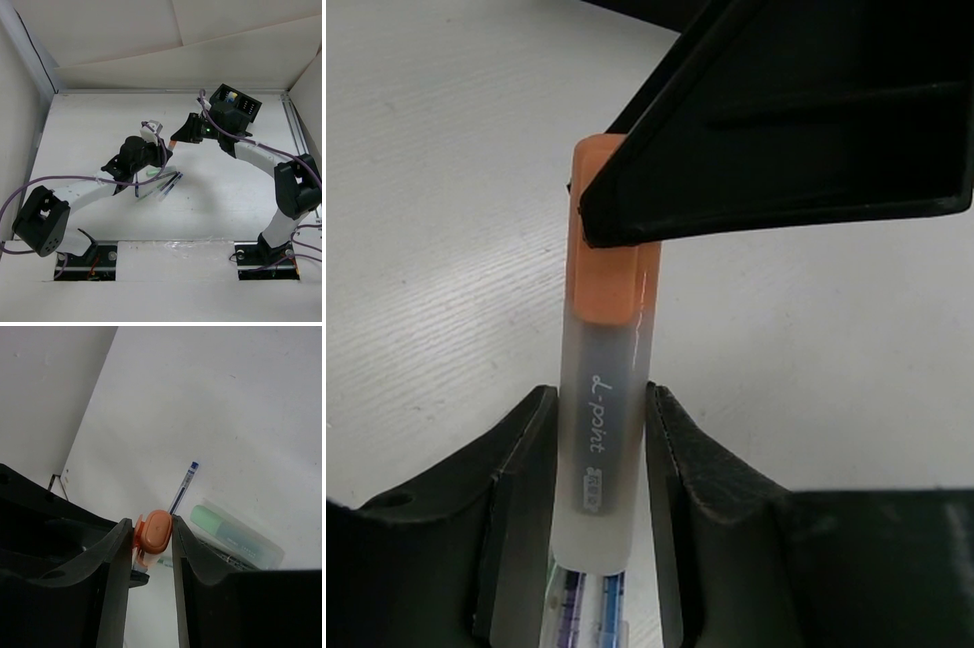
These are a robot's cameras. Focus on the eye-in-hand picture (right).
The horizontal offset in the image from the tool tip to the orange-capped marker at (607, 352) is 0.2 centimeters to the right.
From the look of it, the orange-capped marker at (607, 352) is 14.0 centimeters from the camera.
